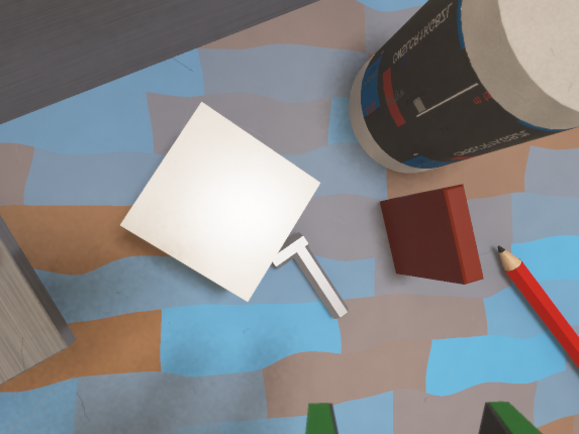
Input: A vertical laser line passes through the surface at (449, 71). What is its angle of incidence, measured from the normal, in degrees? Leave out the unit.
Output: 90
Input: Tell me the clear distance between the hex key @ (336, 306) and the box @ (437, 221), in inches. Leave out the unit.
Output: 1.2
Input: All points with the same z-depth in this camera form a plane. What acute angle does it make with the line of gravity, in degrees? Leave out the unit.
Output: 76
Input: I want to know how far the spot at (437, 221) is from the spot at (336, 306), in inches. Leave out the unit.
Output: 2.4
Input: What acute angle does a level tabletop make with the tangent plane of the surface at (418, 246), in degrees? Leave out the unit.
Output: 90
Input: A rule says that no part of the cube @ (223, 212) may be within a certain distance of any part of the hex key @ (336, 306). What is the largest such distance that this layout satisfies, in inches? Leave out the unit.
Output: 0.2
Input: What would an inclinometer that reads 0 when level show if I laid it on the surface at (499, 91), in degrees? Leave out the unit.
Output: 90
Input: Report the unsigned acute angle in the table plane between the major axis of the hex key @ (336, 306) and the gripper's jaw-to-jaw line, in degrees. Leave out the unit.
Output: 56
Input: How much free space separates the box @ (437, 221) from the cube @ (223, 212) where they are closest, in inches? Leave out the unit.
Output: 1.8
